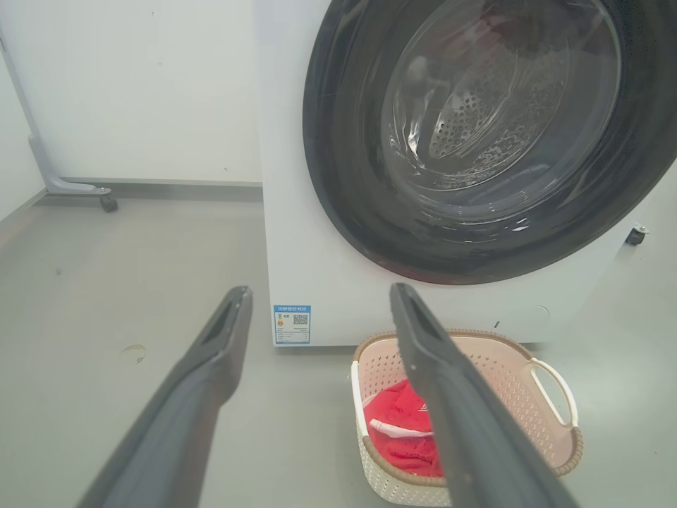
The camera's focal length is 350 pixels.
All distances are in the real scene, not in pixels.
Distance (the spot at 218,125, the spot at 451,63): 32 inches
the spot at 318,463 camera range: 21 inches
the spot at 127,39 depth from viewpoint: 35 inches
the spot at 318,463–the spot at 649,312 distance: 36 inches
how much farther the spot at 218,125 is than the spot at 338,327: 16 inches
